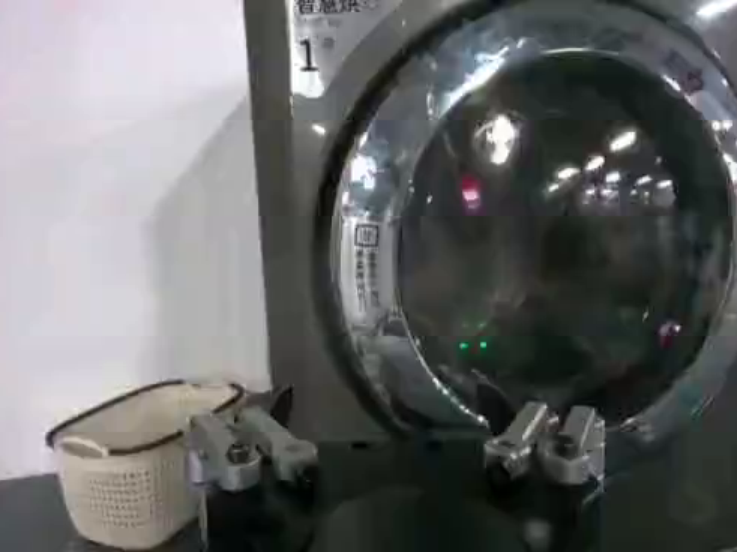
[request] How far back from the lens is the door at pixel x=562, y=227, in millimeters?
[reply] 646
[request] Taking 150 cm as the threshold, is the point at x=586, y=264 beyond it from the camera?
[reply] No
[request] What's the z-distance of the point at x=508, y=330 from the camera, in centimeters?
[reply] 65.1
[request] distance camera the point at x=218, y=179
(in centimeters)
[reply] 130.6
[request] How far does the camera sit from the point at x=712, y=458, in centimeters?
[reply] 74.9
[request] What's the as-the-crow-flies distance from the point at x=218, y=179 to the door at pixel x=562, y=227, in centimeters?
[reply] 94.4
